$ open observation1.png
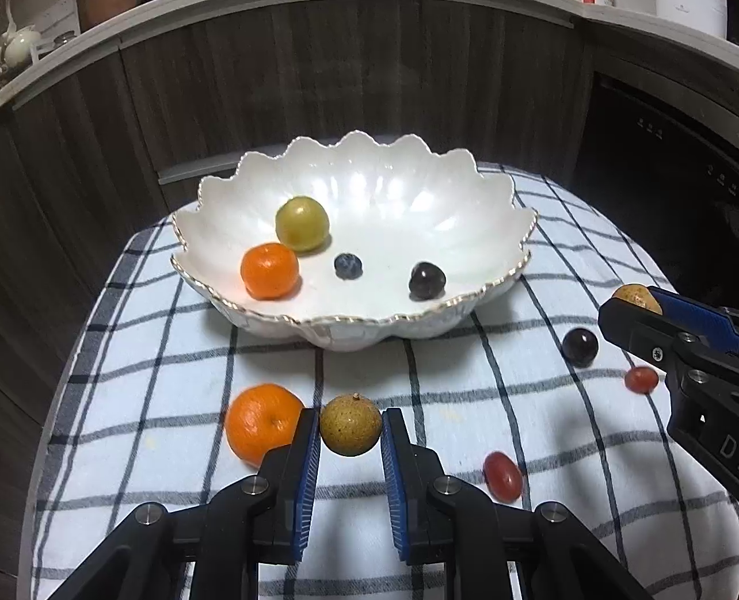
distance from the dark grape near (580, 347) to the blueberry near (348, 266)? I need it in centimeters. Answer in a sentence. I'd say 18.4 centimeters.
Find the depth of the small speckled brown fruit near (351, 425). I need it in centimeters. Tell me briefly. 10.5 centimeters, roughly.
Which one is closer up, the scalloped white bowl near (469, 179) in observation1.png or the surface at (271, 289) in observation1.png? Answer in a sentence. The surface at (271, 289) in observation1.png is nearer the lens.
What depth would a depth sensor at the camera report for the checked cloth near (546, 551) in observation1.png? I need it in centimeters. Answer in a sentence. The camera is 4.8 centimeters from the checked cloth near (546, 551) in observation1.png.
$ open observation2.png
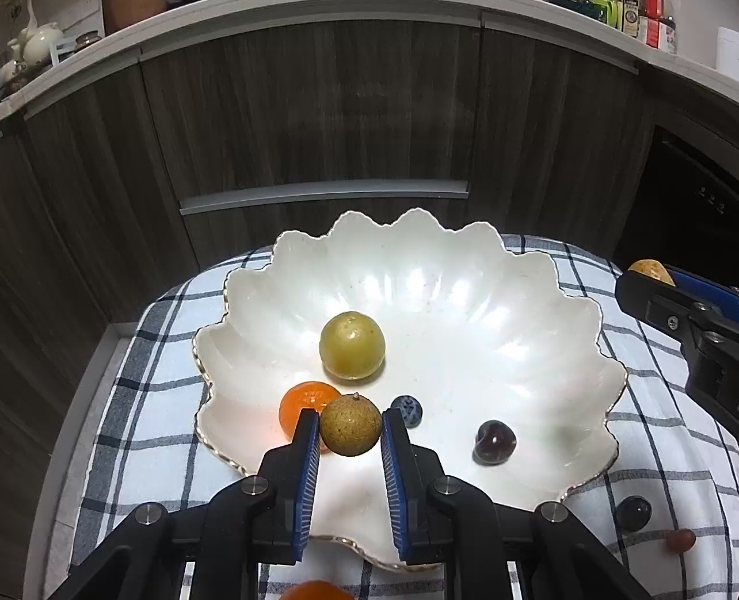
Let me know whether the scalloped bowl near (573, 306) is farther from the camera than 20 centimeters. Yep
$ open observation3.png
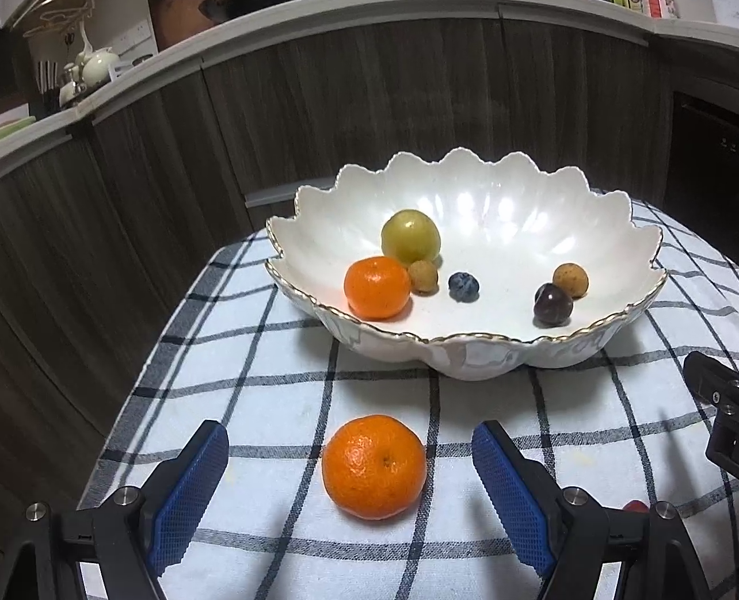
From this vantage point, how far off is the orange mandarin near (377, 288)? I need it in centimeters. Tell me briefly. 22.4 centimeters or so.
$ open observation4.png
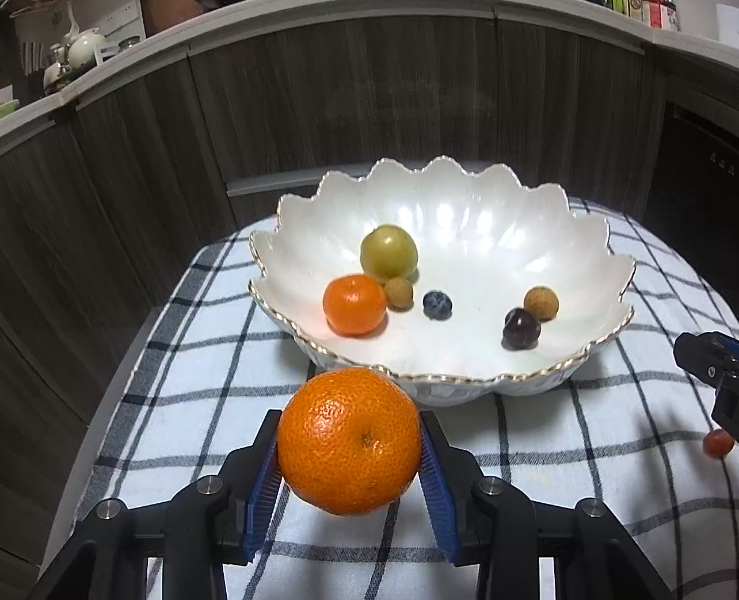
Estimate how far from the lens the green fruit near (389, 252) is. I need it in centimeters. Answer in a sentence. It's 27.1 centimeters away.
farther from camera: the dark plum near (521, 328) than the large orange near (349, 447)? Yep
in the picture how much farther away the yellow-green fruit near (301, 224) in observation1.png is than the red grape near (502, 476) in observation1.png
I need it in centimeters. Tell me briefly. About 12.6 centimeters.
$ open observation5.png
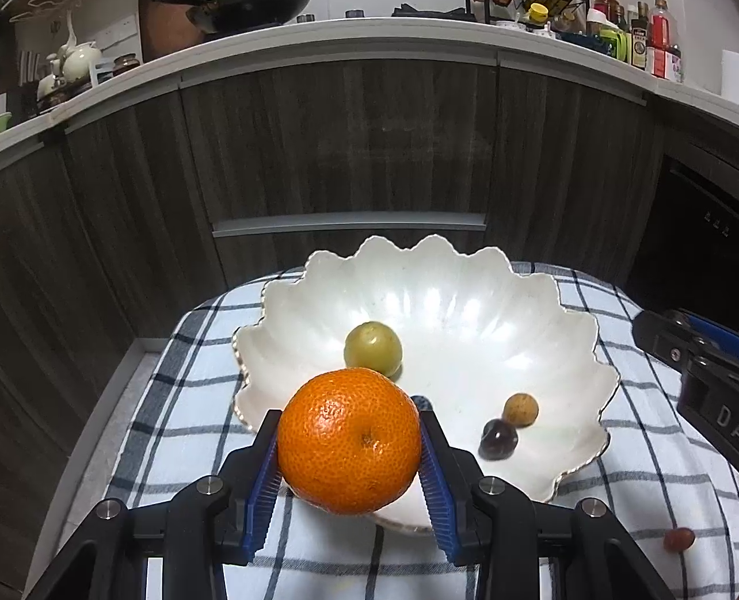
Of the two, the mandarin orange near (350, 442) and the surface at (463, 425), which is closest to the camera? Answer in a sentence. The closer one is the mandarin orange near (350, 442).
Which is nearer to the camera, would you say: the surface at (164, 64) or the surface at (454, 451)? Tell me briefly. The surface at (454, 451), I think.
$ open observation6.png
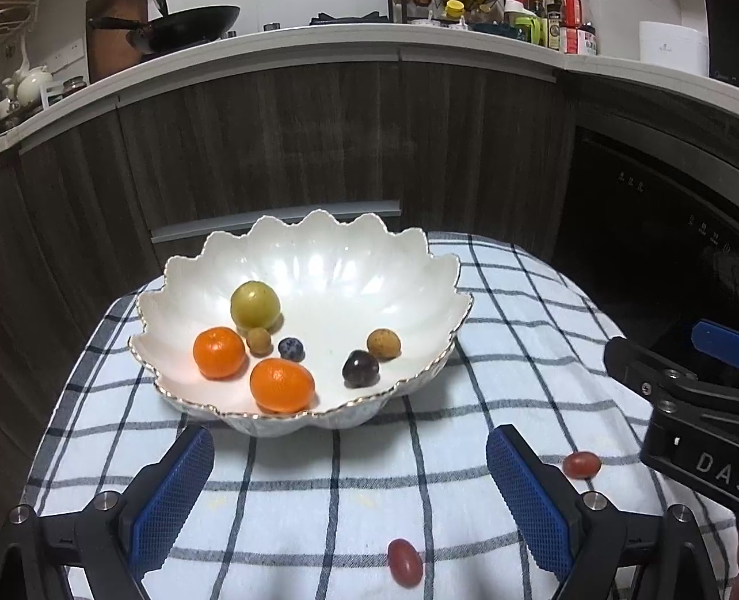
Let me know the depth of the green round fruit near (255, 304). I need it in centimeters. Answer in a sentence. I'd say 30.1 centimeters.
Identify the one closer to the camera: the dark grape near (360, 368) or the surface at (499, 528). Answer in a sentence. It's the surface at (499, 528).
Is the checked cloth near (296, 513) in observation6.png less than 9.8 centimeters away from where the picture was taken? Nope
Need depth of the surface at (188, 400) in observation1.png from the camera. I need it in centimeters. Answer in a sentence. That's 20.7 centimeters.
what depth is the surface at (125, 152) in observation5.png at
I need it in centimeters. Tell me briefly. Maybe 58.7 centimeters.
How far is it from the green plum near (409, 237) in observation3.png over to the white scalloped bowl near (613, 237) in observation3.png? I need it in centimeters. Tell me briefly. approx 16.6 centimeters
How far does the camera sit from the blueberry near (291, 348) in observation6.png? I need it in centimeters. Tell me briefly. Looks like 28.6 centimeters.
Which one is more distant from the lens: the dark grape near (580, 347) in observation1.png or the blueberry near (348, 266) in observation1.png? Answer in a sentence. That's the blueberry.
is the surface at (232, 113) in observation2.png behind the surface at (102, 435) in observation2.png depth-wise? Yep
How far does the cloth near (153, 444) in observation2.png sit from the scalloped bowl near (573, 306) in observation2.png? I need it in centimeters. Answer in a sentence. I get 33.9 centimeters.
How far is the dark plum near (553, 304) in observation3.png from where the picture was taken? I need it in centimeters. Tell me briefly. 20.1 centimeters.
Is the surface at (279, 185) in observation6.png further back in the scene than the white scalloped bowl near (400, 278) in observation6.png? Yep
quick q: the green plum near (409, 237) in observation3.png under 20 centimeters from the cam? Nope
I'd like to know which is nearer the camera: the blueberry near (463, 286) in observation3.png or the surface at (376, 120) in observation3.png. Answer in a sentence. The blueberry near (463, 286) in observation3.png is in front.
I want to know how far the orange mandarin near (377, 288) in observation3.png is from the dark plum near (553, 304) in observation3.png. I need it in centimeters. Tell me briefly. Around 11.3 centimeters, point to point.
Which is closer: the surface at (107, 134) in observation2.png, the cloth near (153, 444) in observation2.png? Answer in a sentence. That's the cloth near (153, 444) in observation2.png.
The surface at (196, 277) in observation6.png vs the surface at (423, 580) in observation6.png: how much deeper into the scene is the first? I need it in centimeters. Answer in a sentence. I'd say 18.2 centimeters.
